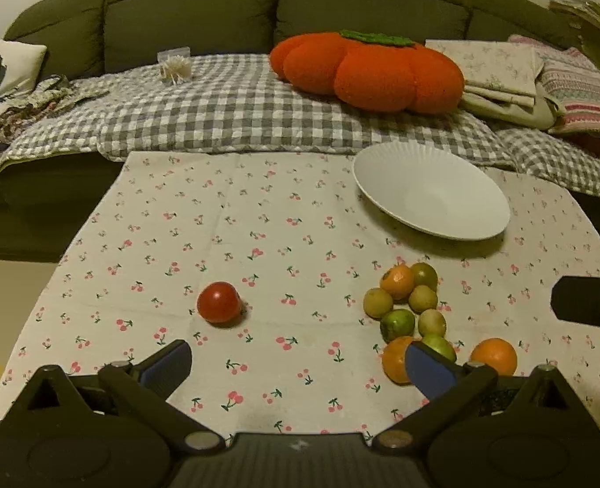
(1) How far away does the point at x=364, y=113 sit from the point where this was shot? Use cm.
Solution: 51.4
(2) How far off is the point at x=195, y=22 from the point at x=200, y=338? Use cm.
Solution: 96.1
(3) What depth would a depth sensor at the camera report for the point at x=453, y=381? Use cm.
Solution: 9.1
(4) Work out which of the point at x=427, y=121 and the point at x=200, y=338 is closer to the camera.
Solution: point at x=200, y=338
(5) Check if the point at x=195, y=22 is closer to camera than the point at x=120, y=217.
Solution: no
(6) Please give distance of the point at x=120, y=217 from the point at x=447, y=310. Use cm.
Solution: 40.5
